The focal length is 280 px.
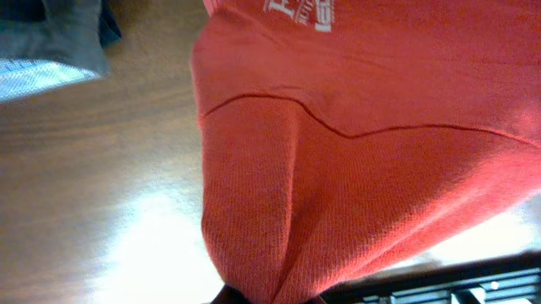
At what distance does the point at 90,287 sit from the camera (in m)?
0.412

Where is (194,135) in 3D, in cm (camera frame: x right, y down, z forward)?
(-9.0, -2.0, 32.3)

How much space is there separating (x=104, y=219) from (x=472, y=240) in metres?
0.514

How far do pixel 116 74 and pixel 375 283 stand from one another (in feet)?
1.479

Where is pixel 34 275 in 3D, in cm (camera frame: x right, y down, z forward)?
(-35.0, 18.2, 40.1)

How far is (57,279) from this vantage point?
40.4 cm

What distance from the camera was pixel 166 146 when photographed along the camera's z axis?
1.075ft

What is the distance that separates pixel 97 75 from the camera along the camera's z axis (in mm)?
244

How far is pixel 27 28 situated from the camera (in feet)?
0.708

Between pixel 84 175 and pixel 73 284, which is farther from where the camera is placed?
pixel 73 284

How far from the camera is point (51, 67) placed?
0.231 meters

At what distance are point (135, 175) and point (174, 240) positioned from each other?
0.353ft

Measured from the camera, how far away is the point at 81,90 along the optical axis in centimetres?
30.1

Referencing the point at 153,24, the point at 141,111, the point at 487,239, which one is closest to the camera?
the point at 153,24

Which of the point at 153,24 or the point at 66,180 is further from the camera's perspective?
the point at 66,180

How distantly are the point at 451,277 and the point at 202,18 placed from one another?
19.11 inches

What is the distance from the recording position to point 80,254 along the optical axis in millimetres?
387

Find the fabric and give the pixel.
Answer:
(338, 170)
